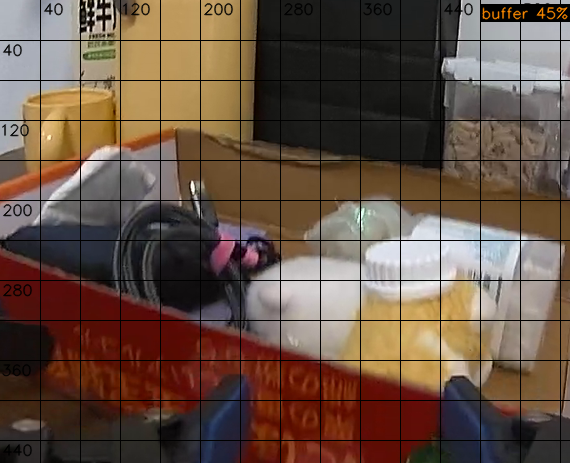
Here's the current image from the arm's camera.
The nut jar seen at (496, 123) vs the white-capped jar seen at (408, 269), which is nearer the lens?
The white-capped jar
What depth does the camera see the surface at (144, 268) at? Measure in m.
0.259 meters
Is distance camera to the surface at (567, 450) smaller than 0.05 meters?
No
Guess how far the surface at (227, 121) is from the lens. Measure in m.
0.557 meters
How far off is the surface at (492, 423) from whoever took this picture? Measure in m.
0.097 meters
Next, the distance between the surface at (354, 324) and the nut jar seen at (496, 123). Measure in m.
0.348 meters
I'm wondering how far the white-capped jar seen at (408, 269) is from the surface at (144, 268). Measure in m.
0.114 meters
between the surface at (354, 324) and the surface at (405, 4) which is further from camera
The surface at (405, 4)
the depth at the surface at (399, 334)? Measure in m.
0.226 meters
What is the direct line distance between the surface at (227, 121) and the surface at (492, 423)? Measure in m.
0.489 meters
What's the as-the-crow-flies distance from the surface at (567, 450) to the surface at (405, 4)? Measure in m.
0.534 meters
